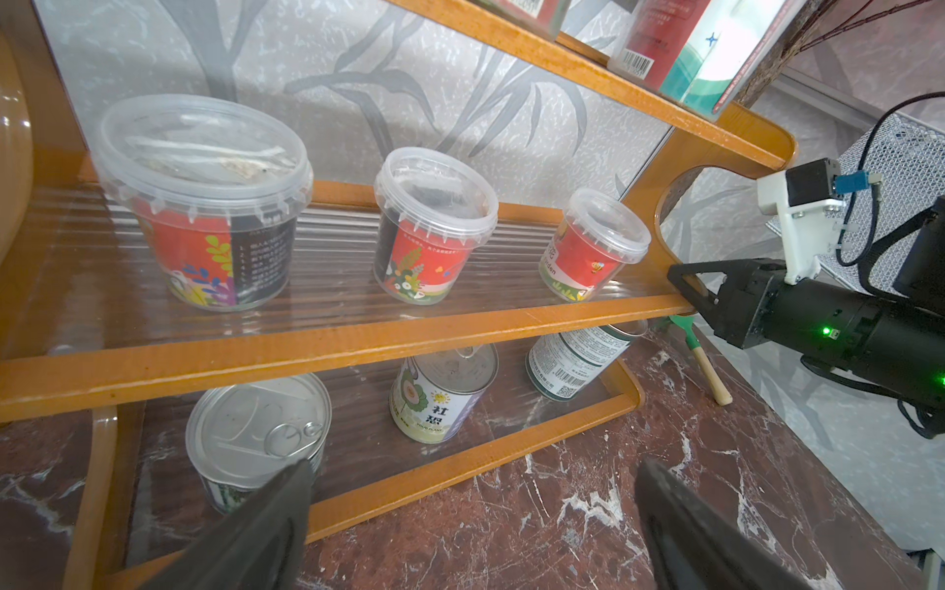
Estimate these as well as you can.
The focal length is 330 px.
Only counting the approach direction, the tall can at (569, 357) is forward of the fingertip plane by 8.9 inches.
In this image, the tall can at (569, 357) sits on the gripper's right.
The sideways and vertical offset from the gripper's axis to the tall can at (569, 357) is 4.2 inches to the right and 5.1 inches down.
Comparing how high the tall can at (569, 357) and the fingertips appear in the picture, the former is higher.
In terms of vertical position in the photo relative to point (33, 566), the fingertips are further up.
